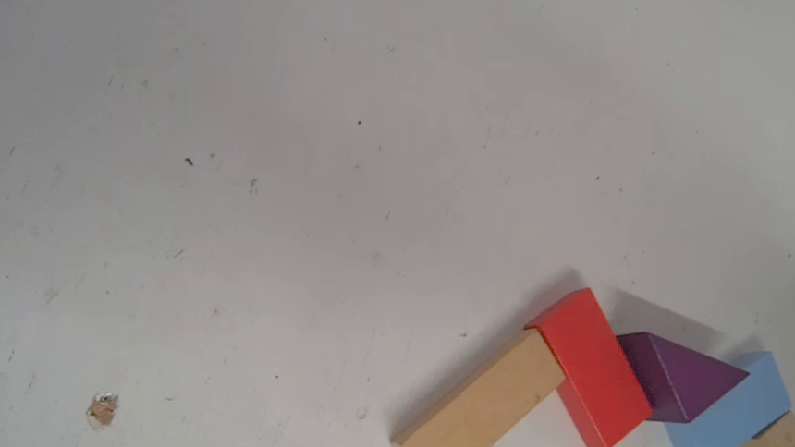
<question>Which way do you tap the plain tan wooden block seen at <493, 400>, left or right in this view, to close the gap between it and the dark purple triangle seen at <684, 380>?
[A] left
[B] right</question>
<answer>B</answer>
<question>Turned upside down by a half turn, would the image show the light blue rectangular block seen at <758, 400> in its left half?
[A] yes
[B] no</question>
<answer>A</answer>
<question>In a left-to-right mirrored copy of this picture, which half holds the red rectangular block seen at <604, 396>: left or right?
[A] right
[B] left</question>
<answer>B</answer>
<question>To reach the red rectangular block seen at <604, 396> starting at the light blue rectangular block seen at <758, 400>, which would be the wrong way to move in the image, left or right?
[A] left
[B] right</question>
<answer>B</answer>
<question>Which way would you flick the plain tan wooden block seen at <493, 400>, right or left from the camera's view, to shrink its gap to the dark purple triangle seen at <684, 380>?
[A] right
[B] left</question>
<answer>A</answer>
